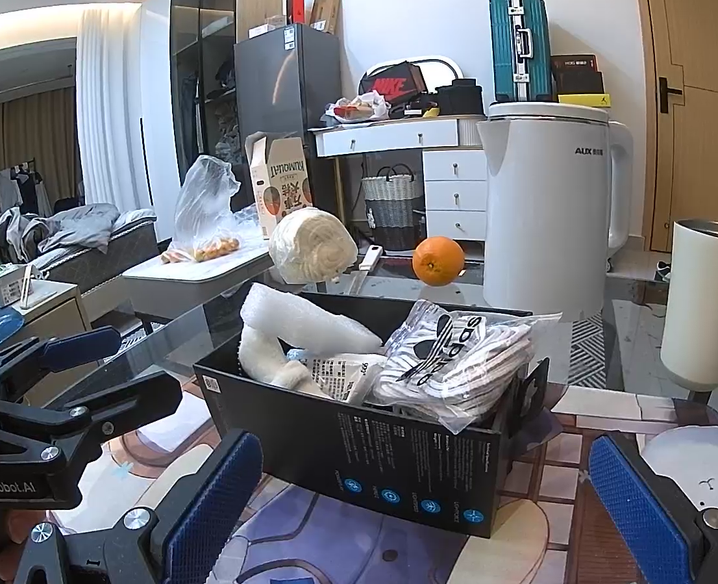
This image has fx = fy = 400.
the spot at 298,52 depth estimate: 201.5 centimeters
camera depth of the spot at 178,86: 261.2 centimeters
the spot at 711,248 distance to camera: 18.9 centimeters
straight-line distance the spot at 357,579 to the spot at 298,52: 243.8 centimeters
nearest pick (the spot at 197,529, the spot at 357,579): The spot at 197,529
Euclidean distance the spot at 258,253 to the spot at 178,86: 239.8 centimeters
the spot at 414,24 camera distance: 208.1 centimeters
